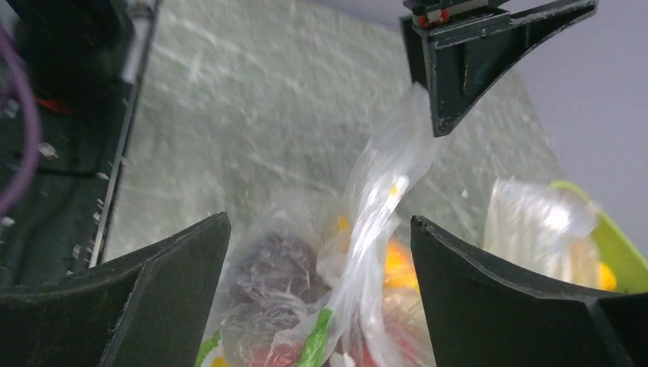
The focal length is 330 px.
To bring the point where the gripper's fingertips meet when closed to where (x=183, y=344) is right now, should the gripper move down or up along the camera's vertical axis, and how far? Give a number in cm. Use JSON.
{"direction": "down", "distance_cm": 3.3}

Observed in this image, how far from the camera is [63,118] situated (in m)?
0.306

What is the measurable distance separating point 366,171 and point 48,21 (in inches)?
9.86

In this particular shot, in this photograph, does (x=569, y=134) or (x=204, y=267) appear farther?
(x=569, y=134)

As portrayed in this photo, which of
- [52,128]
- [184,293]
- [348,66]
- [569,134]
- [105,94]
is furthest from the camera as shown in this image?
[569,134]

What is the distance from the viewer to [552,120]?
0.657 meters

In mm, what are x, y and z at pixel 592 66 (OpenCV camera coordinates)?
(480, -211, 599)

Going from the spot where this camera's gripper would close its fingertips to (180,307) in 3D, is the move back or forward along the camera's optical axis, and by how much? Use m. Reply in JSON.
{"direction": "back", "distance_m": 0.046}

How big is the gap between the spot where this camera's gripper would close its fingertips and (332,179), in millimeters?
258

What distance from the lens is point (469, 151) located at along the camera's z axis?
0.536 meters

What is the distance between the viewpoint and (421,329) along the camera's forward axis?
0.287 m

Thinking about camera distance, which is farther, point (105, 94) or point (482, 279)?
point (105, 94)

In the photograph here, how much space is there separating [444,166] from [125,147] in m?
0.411

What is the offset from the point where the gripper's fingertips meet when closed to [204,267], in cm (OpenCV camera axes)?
(-4.1, 1.3, -2.6)

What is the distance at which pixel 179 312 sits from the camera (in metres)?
0.103

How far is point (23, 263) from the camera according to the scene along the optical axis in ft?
0.828

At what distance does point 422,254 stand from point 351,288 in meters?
0.091

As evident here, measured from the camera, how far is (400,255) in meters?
0.321

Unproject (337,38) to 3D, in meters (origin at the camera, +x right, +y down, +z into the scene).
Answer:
(0.012, -0.230, 0.531)

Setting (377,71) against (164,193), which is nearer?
(164,193)

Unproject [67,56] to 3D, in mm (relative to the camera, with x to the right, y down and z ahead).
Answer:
(-210, -101, 262)

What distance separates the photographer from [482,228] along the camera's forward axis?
470mm

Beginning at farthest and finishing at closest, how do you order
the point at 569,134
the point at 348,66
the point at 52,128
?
the point at 569,134
the point at 348,66
the point at 52,128

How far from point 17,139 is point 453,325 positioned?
1.205 feet

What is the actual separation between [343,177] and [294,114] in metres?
0.103

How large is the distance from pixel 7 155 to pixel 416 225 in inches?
13.26

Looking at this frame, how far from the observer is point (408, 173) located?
0.785 feet
